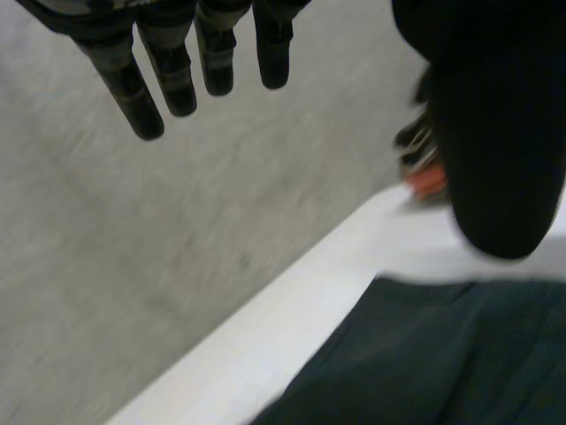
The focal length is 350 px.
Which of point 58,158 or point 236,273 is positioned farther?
point 236,273

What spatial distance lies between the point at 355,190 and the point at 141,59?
0.577 m

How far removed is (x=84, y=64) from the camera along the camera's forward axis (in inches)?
24.14

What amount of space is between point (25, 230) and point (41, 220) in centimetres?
2.5

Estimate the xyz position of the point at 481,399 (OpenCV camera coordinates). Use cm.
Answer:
(13.1, 12.2, 22.8)

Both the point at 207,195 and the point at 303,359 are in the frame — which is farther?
the point at 207,195

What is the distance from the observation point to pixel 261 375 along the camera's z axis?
1.362 ft

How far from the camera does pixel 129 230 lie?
0.611 meters

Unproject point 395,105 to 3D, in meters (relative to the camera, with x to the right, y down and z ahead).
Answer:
(0.343, -0.336, 1.061)

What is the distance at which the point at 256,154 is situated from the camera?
0.773 metres

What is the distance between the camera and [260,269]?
0.735 metres

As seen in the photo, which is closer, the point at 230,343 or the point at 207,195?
the point at 230,343

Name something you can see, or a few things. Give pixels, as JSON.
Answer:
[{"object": "shorts", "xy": [442, 355]}]

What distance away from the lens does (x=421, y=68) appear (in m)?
1.170

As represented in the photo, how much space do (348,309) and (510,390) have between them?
23.1cm

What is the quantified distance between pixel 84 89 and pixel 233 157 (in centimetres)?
29.6

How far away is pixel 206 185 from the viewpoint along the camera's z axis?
0.700m

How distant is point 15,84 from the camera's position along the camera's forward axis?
0.554m
